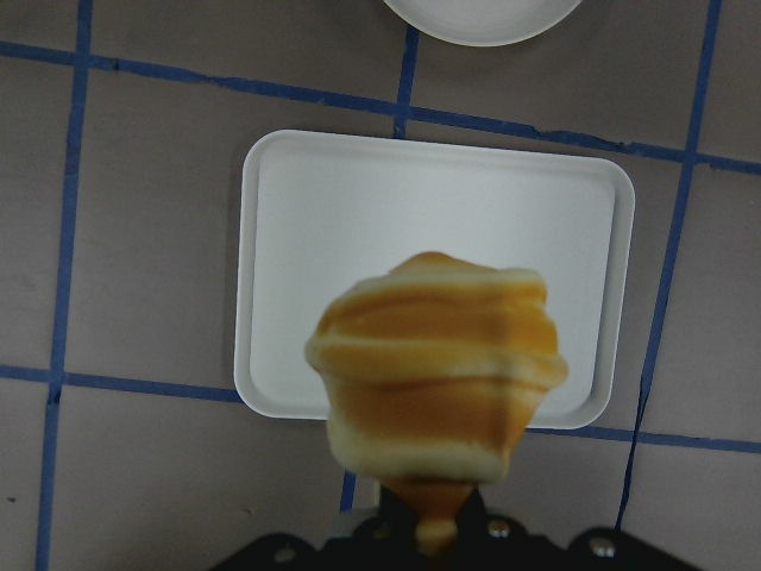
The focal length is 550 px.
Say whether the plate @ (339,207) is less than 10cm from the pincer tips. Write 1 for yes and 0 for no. 0
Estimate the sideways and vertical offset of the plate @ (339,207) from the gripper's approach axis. left: 4.7cm, up: 9.1cm
